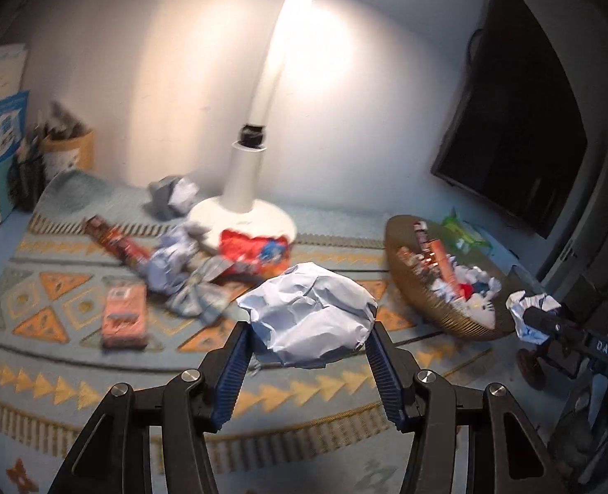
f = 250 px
Looking at the spot at (280, 204) and the spot at (340, 324), the camera sits closer to the spot at (340, 324).
Seen from the camera, the spot at (347, 432) lies at a depth of 17 cm.
From the viewpoint, the spot at (311, 183) is farther than the spot at (119, 362) by approximately 32 cm.
